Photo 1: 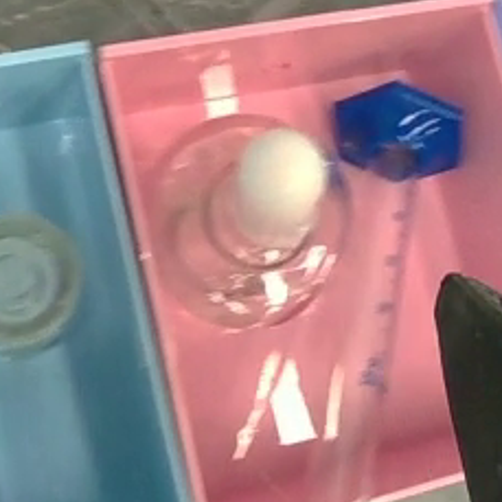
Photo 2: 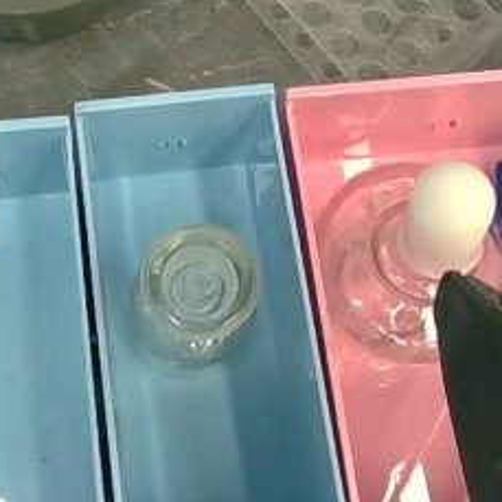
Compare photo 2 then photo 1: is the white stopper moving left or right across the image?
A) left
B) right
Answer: A
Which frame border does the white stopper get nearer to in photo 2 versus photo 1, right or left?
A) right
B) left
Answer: A
